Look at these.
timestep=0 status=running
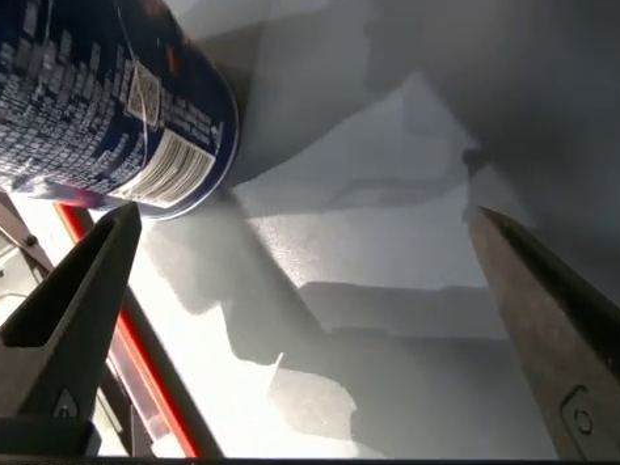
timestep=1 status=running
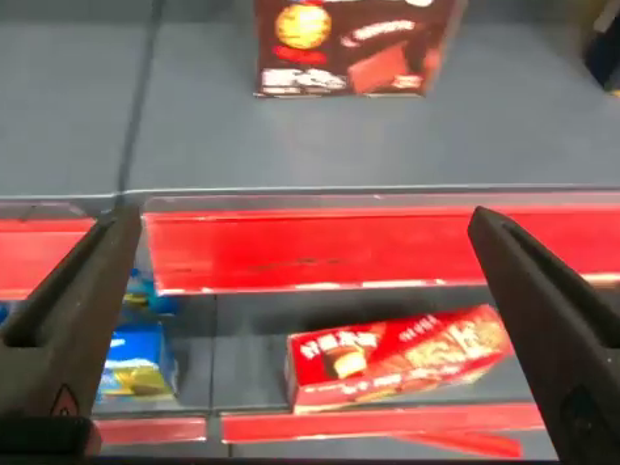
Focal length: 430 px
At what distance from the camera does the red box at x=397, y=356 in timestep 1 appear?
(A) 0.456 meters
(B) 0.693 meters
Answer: A
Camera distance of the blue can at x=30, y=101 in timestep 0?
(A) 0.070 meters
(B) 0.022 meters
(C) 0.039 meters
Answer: A
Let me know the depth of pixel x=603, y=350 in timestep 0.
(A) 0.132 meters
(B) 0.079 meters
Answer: B
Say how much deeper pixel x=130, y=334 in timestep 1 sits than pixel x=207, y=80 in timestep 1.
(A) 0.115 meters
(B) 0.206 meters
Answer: B
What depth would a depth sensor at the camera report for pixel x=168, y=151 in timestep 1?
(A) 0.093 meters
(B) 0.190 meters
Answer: B
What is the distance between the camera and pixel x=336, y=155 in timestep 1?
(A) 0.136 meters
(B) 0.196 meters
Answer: B
